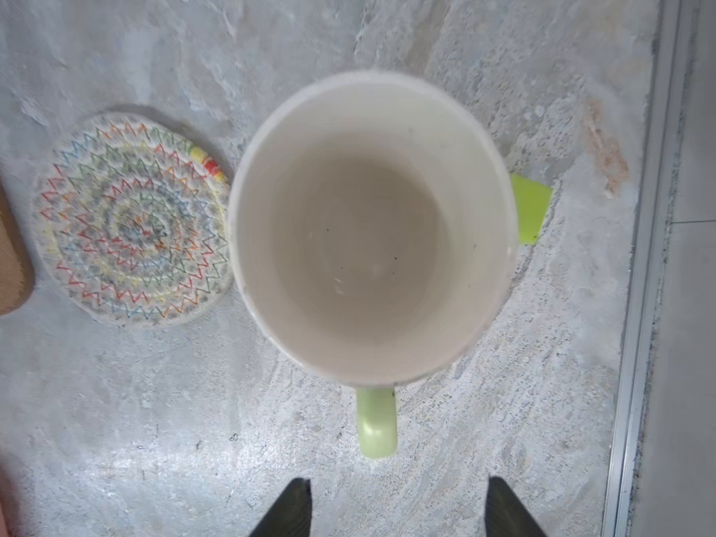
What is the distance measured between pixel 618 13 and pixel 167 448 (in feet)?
1.220

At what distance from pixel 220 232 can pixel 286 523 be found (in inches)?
6.61

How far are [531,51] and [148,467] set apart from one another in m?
0.335

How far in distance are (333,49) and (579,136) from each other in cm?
15.6

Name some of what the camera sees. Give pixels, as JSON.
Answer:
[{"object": "green cup", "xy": [372, 224]}]

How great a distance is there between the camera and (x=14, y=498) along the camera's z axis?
0.746ft

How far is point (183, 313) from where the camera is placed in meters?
0.215

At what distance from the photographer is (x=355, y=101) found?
0.331 ft

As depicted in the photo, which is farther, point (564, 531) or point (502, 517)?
point (564, 531)

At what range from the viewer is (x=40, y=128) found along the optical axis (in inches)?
8.21

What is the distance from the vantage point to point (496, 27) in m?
0.207

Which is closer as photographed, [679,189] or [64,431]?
[64,431]

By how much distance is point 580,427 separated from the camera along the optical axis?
0.226 meters

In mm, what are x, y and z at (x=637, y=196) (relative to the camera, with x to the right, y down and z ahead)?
(183, -44, 213)

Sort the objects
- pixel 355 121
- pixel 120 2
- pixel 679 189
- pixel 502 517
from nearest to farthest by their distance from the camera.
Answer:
pixel 502 517
pixel 355 121
pixel 120 2
pixel 679 189

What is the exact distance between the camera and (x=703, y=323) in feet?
0.746

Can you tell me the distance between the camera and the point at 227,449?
22.6cm

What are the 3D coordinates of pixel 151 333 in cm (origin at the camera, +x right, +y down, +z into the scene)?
(-12.2, 3.8, 22.1)
